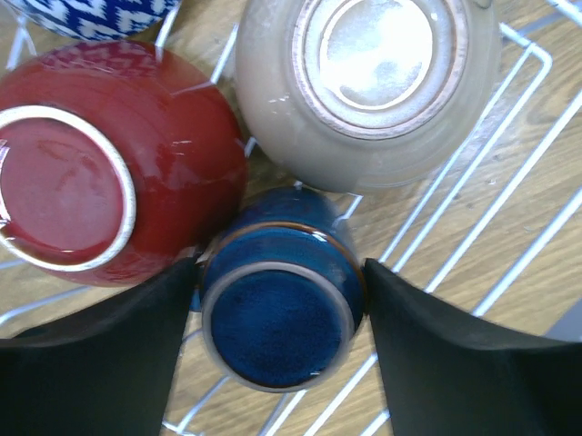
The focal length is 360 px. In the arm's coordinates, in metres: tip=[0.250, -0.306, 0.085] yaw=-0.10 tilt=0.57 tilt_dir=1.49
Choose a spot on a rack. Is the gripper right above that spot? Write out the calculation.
Rack: at (540, 149)
Where the gripper would land: (278, 267)
Offset right in the image ≈ 0.145 m
Offset up in the image ≈ 0.041 m
Image right, in the arm's axes = (cos(yaw), sin(yaw)) = (cos(-0.10), sin(-0.10)) = (0.995, -0.100)
Image up, in the arm's axes = (-sin(yaw), cos(yaw)) = (0.100, 0.995)
Move = offset right × image right + offset up × image up = 0.145 × (0.995, -0.100) + 0.041 × (0.100, 0.995) = (0.148, 0.026) m
New position = tip + move = (0.250, -0.306) + (0.148, 0.026) = (0.398, -0.280) m
Distance to move = √(0.148² + 0.026²) = 0.150 m
Lined up (within 0.02 m)? 0.150 ≥ 0.02, so no
